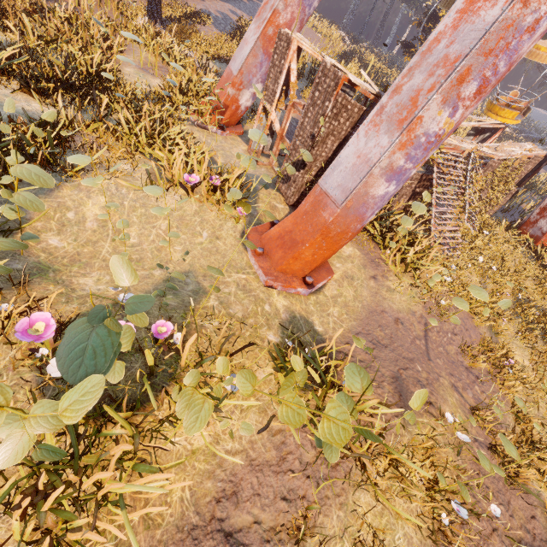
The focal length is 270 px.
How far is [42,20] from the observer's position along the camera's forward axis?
1121cm

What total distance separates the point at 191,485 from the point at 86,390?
3.20 metres

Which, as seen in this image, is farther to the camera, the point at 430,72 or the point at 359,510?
the point at 430,72

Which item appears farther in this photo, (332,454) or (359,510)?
(359,510)

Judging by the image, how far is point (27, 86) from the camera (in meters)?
7.91

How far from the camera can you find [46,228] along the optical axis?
231 inches

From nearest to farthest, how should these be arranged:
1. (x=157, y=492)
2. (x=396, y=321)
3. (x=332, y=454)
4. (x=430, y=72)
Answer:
(x=157, y=492) → (x=332, y=454) → (x=430, y=72) → (x=396, y=321)

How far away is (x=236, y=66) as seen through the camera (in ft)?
35.0

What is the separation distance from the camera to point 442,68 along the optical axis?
5.05m

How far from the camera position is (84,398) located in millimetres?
1823

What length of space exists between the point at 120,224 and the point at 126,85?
9356mm

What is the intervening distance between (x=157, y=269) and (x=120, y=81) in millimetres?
9014

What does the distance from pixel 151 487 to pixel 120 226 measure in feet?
14.0

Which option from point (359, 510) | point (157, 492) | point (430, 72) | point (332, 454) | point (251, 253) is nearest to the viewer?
point (157, 492)

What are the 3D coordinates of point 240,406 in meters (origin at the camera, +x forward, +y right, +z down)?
(4.71, -0.57, 2.29)

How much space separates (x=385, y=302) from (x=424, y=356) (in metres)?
1.70

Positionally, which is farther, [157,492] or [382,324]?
[382,324]

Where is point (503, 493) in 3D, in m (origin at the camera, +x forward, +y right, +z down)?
(5.23, 4.41, 4.21)

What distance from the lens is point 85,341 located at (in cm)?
212

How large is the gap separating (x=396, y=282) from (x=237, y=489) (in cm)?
663

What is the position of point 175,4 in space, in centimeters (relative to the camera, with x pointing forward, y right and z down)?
(1803, -645, -1772)

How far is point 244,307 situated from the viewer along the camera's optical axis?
6.10 metres

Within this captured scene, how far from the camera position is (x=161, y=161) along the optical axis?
27.7ft
